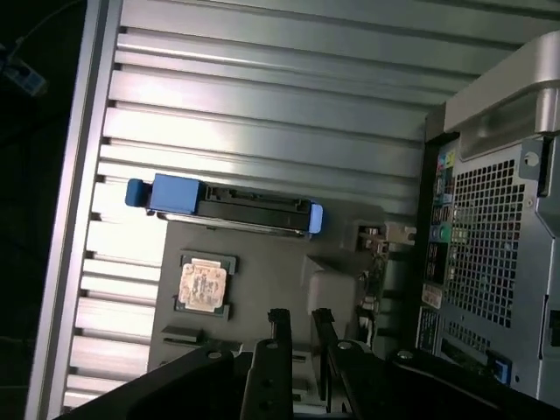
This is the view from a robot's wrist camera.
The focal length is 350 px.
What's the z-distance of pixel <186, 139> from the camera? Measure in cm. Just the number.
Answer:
35.4
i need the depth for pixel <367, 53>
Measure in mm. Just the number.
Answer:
359
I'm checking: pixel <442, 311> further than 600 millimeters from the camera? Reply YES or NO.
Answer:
NO
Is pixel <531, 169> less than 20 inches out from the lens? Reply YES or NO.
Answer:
YES
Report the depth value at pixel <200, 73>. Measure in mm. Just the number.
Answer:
357
